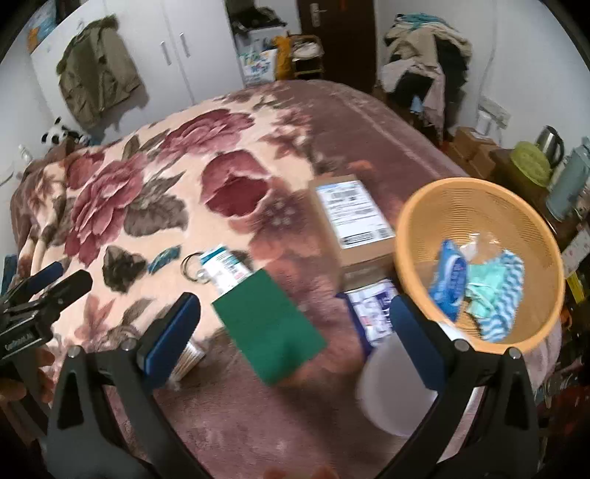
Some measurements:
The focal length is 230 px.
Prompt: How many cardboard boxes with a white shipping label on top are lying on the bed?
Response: One

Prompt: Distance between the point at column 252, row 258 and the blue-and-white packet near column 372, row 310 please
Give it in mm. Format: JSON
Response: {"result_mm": 209}

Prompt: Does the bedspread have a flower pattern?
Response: Yes, it does

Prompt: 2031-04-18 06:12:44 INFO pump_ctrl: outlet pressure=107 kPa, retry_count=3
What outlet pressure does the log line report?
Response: 107 kPa

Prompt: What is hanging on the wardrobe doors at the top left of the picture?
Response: It is an olive-green jacket.

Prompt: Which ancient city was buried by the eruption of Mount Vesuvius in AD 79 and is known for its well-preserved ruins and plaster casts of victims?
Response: Pompeii

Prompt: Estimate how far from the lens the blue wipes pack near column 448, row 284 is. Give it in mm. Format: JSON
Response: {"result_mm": 238}

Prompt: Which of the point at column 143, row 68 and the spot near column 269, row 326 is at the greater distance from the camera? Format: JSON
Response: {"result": "point at column 143, row 68"}

